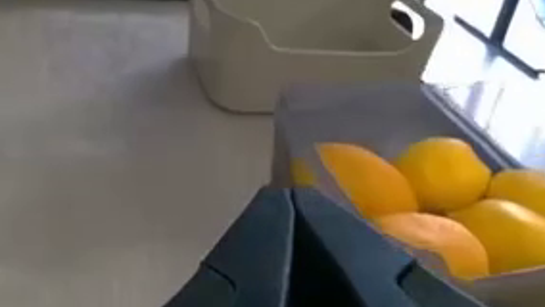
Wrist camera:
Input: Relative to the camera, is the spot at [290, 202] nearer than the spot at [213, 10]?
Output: Yes
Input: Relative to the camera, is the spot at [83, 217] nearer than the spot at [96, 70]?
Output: Yes
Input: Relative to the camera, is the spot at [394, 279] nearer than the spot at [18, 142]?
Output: Yes
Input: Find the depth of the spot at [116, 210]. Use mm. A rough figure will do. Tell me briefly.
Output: The estimated depth of the spot at [116, 210] from the camera is 359 mm.
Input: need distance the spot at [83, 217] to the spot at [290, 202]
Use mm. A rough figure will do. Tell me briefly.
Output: Measured in 3D, the distance from the spot at [83, 217] to the spot at [290, 202] is 274 mm.
